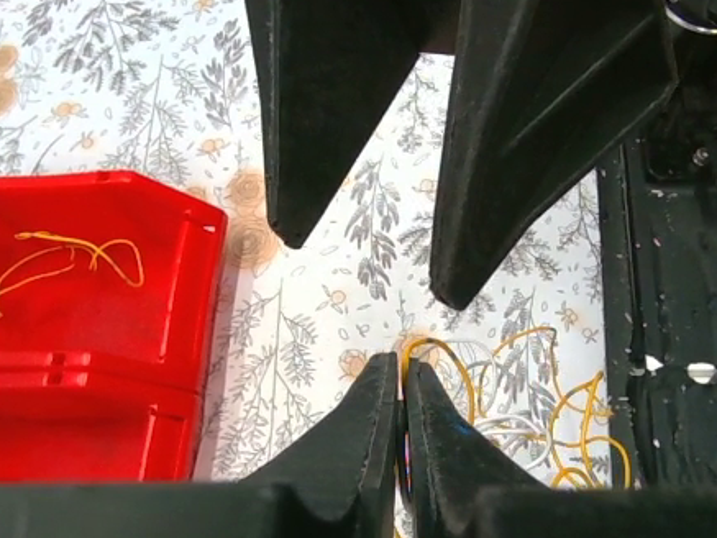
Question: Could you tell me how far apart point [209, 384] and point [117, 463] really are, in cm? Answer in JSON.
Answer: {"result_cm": 7.1}

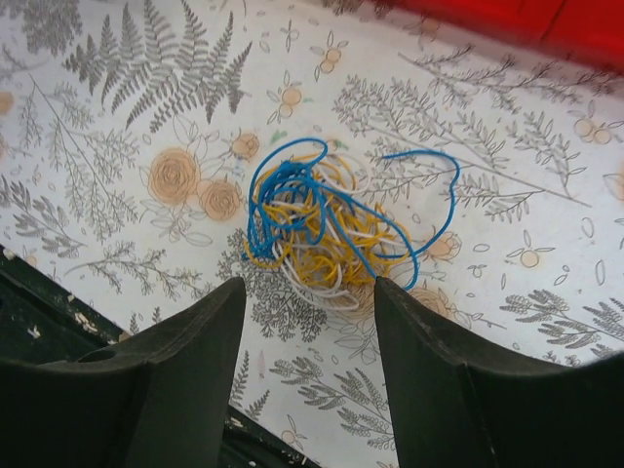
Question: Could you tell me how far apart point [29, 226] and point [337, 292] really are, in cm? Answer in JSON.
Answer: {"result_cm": 24.8}

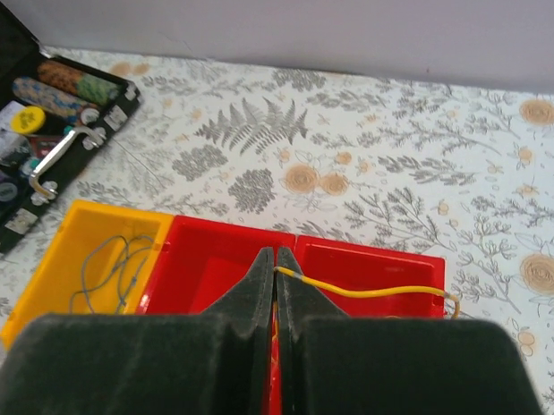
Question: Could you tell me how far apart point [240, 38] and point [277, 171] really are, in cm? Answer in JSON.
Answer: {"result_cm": 21.5}

